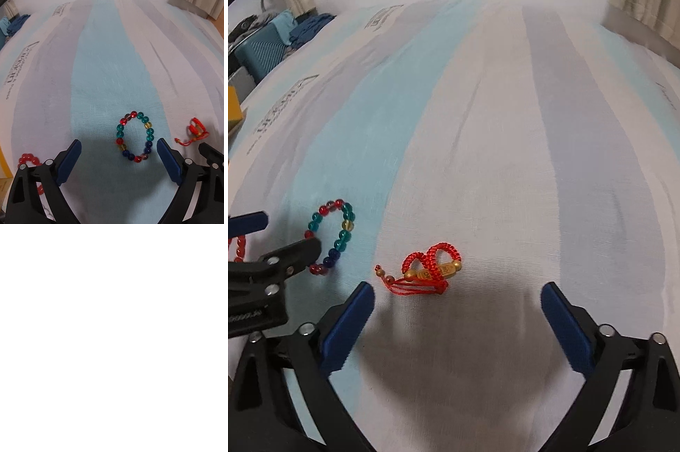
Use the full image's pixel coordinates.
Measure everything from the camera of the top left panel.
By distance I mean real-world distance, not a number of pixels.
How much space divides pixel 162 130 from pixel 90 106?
4.49 inches

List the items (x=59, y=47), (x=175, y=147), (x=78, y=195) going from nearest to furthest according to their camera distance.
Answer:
(x=78, y=195)
(x=175, y=147)
(x=59, y=47)

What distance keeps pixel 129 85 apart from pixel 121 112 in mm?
50

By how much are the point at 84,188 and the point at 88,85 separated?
161 millimetres

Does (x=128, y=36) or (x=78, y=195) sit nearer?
(x=78, y=195)

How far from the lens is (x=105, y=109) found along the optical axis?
0.513ft

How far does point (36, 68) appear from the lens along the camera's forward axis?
19.7 cm

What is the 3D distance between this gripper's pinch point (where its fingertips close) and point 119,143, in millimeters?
10

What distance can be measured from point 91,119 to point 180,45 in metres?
0.36

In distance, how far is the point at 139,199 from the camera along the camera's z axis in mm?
111

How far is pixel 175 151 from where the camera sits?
78mm

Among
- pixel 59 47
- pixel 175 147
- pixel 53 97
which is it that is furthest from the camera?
pixel 59 47

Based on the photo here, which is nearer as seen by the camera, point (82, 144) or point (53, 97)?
point (82, 144)

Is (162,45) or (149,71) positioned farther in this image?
(162,45)

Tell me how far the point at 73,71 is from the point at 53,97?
2.49 inches

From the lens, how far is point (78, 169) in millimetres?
126

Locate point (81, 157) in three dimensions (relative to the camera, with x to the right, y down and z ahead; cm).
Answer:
(-4.3, 6.3, 13.2)

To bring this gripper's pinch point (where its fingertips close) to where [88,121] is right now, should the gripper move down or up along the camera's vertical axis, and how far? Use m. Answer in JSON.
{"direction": "up", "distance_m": 0.023}

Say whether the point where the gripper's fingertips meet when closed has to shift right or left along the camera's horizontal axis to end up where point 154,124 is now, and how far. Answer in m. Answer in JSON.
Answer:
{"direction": "right", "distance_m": 0.054}

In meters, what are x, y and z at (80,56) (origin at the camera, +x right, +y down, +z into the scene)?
(-0.070, -0.122, 0.204)

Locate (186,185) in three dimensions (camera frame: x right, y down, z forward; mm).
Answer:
(45, 46, 42)

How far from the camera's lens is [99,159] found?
132 mm

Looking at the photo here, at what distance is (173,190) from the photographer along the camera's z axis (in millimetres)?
111

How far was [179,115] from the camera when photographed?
15.2 centimetres

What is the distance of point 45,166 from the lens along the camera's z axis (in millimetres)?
63

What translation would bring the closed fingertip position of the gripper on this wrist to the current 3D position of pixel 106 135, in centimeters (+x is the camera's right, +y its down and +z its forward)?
(-1.5, -0.4, 1.3)

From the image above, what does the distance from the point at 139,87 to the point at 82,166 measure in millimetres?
151
